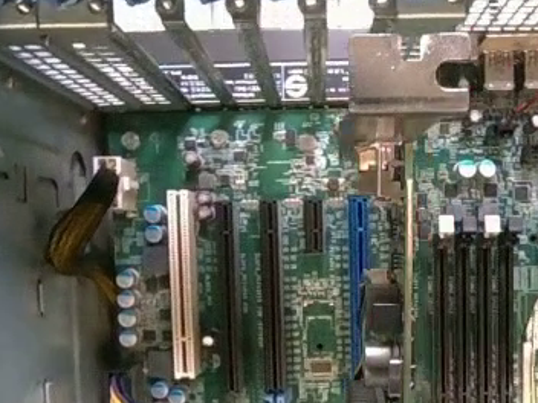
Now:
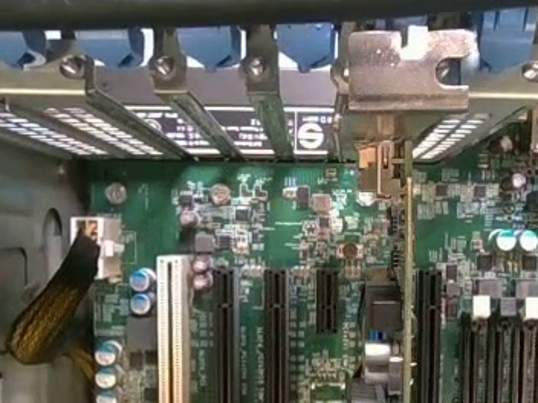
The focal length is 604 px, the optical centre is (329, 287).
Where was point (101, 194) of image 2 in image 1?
[118, 142]
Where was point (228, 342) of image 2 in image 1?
[230, 265]
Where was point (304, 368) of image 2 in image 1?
[297, 288]
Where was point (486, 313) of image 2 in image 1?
[451, 231]
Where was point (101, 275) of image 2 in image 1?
[120, 206]
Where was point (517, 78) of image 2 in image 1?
[441, 1]
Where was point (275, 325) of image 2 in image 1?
[270, 249]
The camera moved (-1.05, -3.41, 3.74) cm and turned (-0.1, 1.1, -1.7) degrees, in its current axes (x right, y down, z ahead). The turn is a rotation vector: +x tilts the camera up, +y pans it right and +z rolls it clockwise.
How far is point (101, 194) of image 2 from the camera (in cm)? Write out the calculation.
In image 1: (118, 142)
Lens distortion: small
Without the rotation = (118, 142) rotated by (0.1, -1.1, 1.7) degrees = (109, 133)
Shift in y = 133 - 194 = -61 px
Pixels from centre = 133 - 287 = -154 px
Depth = (focal length · move down - pixels from centre · move ahead) / shift = (604 · (-3.41) - (-154) · 3.74) / (-61) = (-2059.64 - (-575.96)) / (-61) = -1483.68 / (-61) = 24.3 cm
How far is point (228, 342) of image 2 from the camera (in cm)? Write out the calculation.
In image 1: (230, 265)
Lens distortion: small
Without the rotation = (230, 265) rotated by (0.1, -1.1, 1.7) degrees = (219, 261)
Shift in y = 261 - 342 = -81 px
Pixels from centre = 261 - 287 = -26 px
Depth = (focal length · move down - pixels from centre · move ahead) / shift = (604 · (-3.41) - (-26) · 3.74) / (-81) = (-2059.64 - (-97.24)) / (-81) = -1962.4 / (-81) = 24.2 cm
